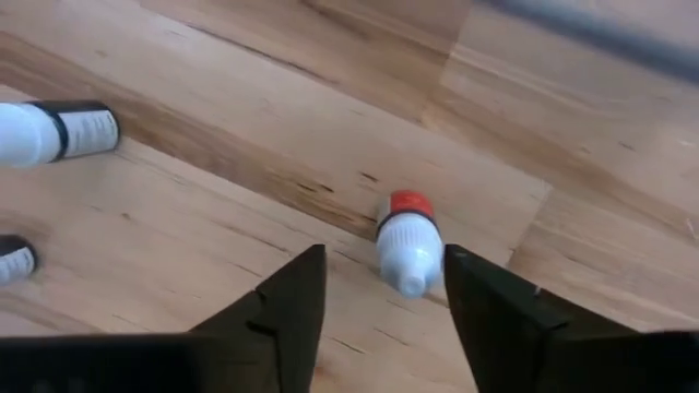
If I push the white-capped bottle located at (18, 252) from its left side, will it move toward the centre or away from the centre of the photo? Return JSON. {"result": "toward the centre"}
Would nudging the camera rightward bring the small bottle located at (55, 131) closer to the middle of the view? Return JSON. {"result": "no"}
